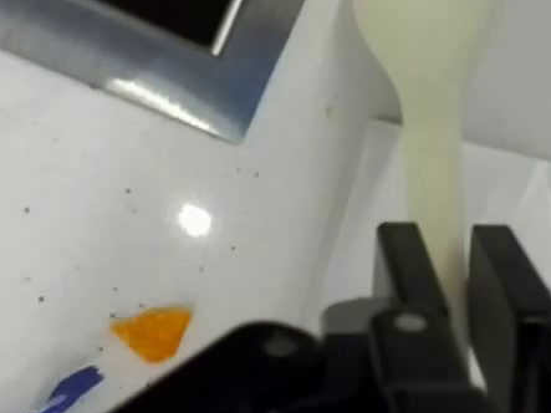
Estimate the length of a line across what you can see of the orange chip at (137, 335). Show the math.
Actual span ≈ 1.9 cm
Endpoints: (113, 335), (184, 335)
Span in the image = 184 - 113 = 71 px
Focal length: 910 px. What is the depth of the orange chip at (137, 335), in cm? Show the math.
Depth = focal length * actual span / span in the image = 910 * 1.9 / 71 = 24.4 cm
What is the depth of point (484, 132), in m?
0.28
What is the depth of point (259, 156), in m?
0.24
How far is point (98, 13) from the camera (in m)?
0.20
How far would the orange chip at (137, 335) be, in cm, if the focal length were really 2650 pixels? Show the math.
Depth = focal length * actual span / span in the image = 2650 * 1.9 / 71 = 70.9 cm
